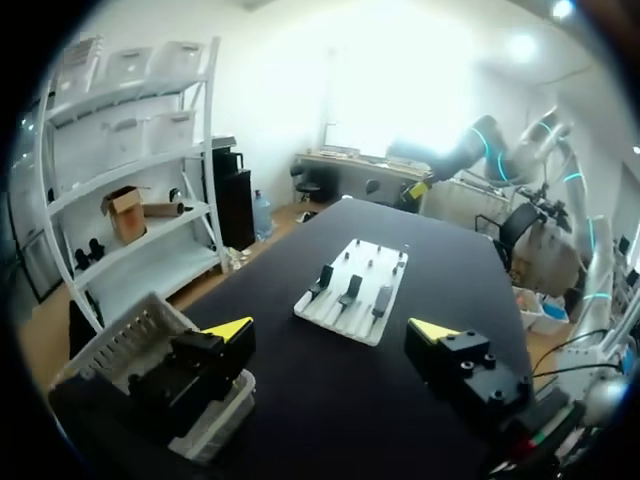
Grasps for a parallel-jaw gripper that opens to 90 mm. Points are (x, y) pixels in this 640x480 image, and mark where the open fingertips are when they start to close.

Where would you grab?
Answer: [[369, 300], [393, 309]]

